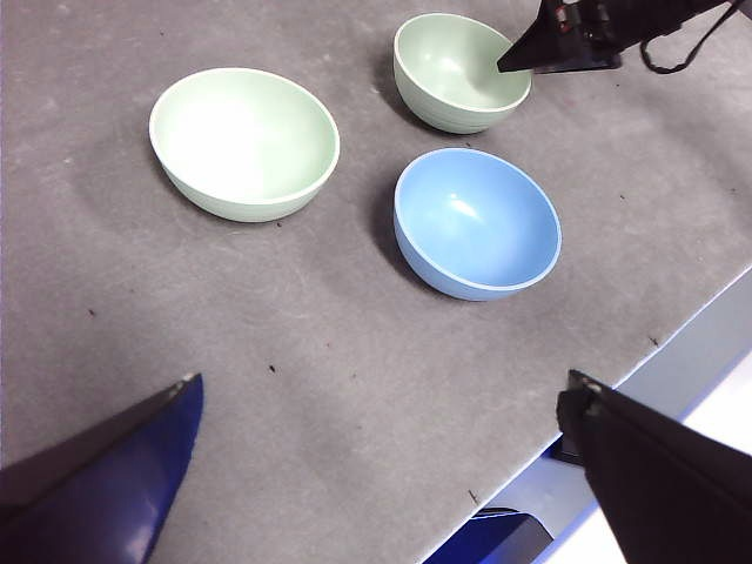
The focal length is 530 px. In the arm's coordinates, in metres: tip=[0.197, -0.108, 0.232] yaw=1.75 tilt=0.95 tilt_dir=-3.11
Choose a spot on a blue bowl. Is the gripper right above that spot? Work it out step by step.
Blue bowl: at (476, 226)
Spot straight below the gripper: (308, 533)
Error right in the image: about 0.127 m
Error up in the image: about 0.246 m
Image right, in the arm's axes = (cos(yaw), sin(yaw)) = (cos(1.75), sin(1.75)) = (-0.178, 0.984)
Image up, in the arm's axes = (-sin(yaw), cos(yaw)) = (-0.984, -0.178)
Move = error right * image right + error up * image up = 0.127 * (-0.178, 0.984) + 0.246 * (-0.984, -0.178) = (-0.265, 0.081) m
Target = tip + move = (0.197, -0.108) + (-0.265, 0.081) = (-0.068, -0.027) m
Distance to move = sqrt((-0.265)^2 + 0.081^2) = 0.277 m
Lined up (within 0.02 m)? 0.277 >= 0.02, so no
